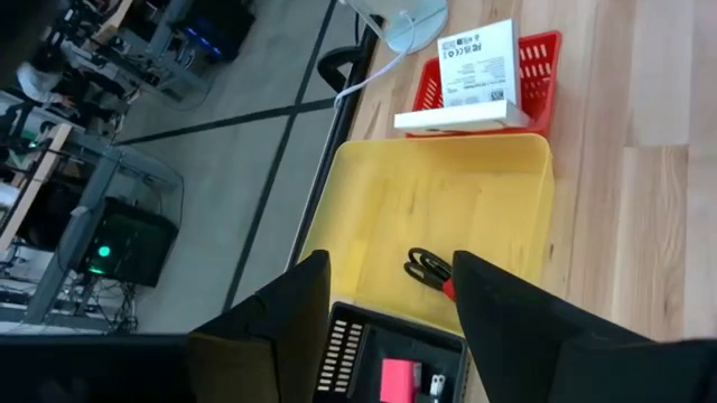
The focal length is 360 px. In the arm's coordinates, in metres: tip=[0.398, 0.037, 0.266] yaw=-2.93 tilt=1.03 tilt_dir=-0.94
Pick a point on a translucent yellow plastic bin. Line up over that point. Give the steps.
Translucent yellow plastic bin: at (444, 195)
Spot straight below the gripper: (556, 368)
Error right in the image ≈ -0.072 m
Error up in the image ≈ 0.192 m
Image right, in the arm's axes = (cos(yaw), sin(yaw)) = (cos(-2.93), sin(-2.93)) = (-0.978, -0.210)
Image up, in the arm's axes = (-sin(yaw), cos(yaw)) = (0.210, -0.978)
Move = error right × image right + error up × image up = -0.072 × (-0.978, -0.210) + 0.192 × (0.210, -0.978) = (0.111, -0.173) m
Target = tip + move = (0.398, 0.037) + (0.111, -0.173) = (0.509, -0.136) m
Length of the move = √(0.111² + (-0.173)²) = 0.206 m
Already lined up (within 0.02 m)? 0.206 ≥ 0.02, so no
